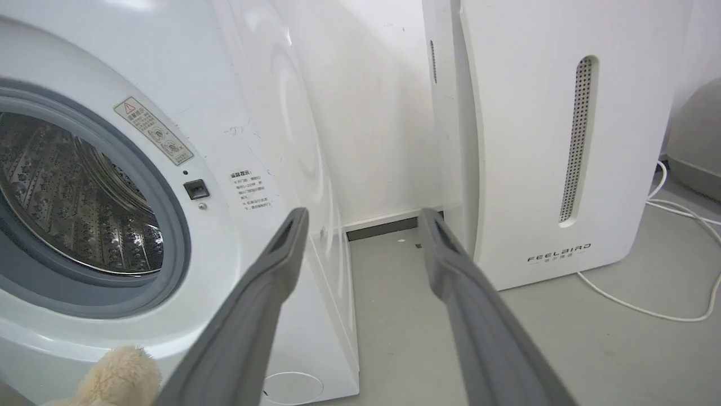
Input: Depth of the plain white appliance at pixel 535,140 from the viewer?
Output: about 457 mm
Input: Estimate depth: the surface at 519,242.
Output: about 573 mm
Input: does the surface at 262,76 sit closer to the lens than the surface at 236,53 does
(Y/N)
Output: N
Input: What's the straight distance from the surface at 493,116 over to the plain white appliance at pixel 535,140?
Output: about 89 mm
